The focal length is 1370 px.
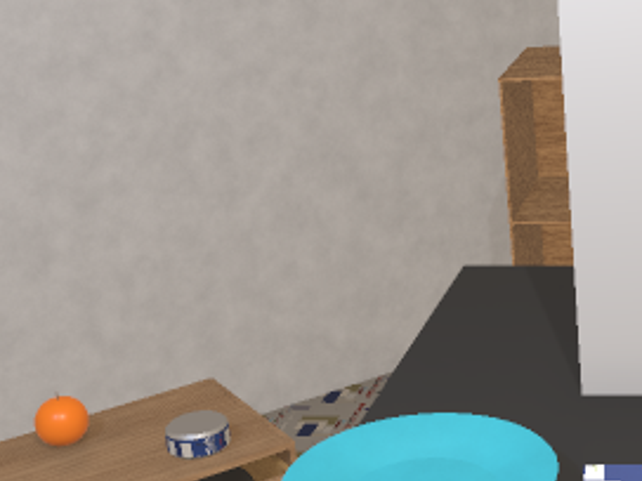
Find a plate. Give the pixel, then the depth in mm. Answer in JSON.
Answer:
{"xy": [418, 479], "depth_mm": 1082}

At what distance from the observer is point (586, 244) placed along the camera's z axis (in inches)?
45.46

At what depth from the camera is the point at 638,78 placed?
109.8 cm

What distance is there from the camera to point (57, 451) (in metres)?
1.951

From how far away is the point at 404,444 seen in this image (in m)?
1.131

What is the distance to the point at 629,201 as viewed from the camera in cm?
113.3

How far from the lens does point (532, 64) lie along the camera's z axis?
270.9 centimetres

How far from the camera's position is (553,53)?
2807 millimetres

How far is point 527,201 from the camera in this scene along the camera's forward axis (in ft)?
9.239
